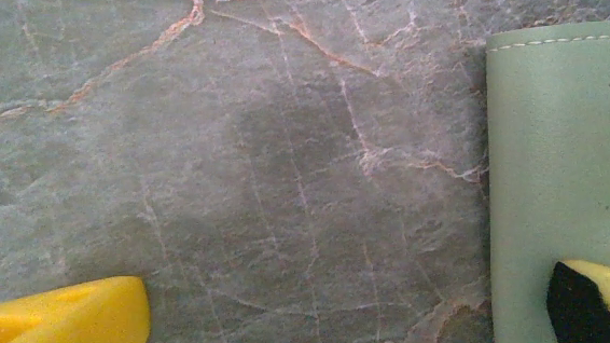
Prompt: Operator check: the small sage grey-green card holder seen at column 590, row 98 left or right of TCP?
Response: right

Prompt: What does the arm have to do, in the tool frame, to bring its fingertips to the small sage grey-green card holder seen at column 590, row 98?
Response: right by 5.2 cm / up by 3.9 cm / forward by 1.4 cm

